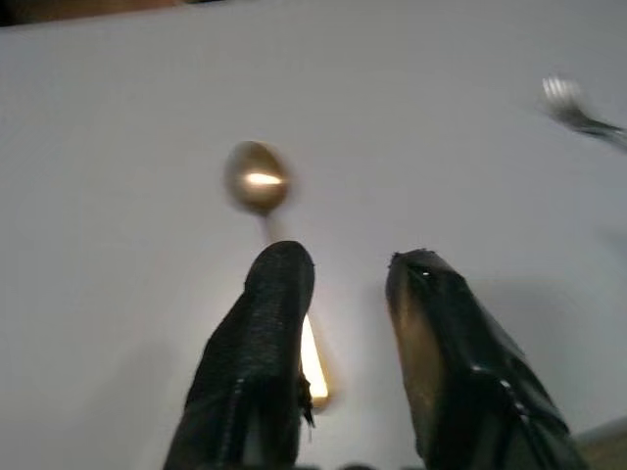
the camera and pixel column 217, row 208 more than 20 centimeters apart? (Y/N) Y.
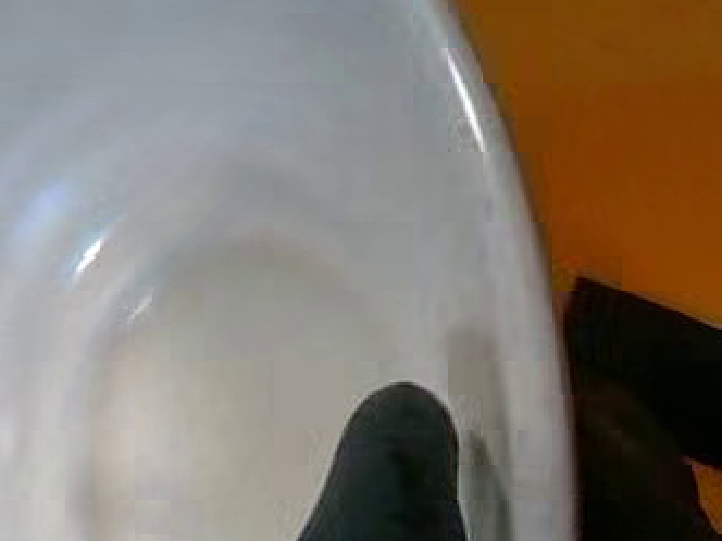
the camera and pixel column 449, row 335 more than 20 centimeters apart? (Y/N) N.
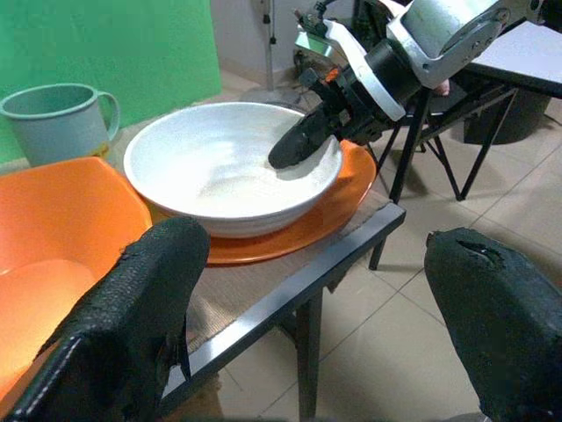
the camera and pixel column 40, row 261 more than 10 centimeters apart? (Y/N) Y.
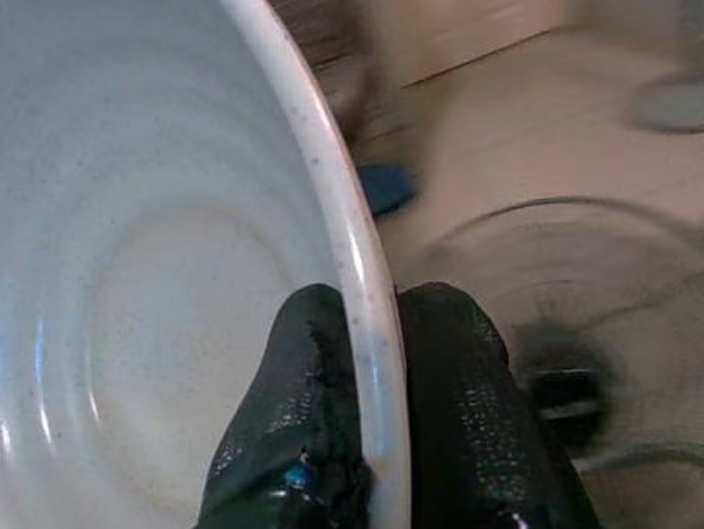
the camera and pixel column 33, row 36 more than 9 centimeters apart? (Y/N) Y.
